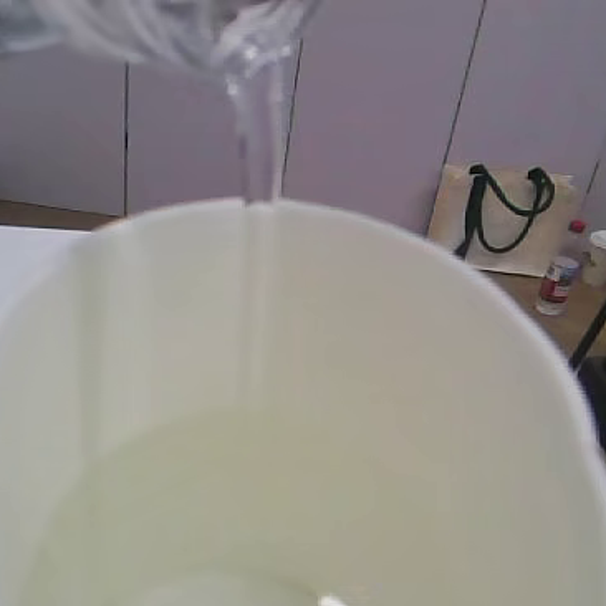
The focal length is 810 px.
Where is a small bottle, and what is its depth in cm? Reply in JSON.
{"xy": [560, 277], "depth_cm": 213.8}
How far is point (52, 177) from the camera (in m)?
2.054
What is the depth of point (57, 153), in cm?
201.9
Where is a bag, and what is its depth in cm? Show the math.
Location: (505, 219)
Edges: (436, 200), (564, 231)
Span in the image = √((564 − 436)² + (231 − 200)²) = 132 px
Actual span ≈ 36.8 cm
Depth = focal length × actual span ÷ span in the image = 810 × 36.8 ÷ 132 = 225.8 cm
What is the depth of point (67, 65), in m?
1.901
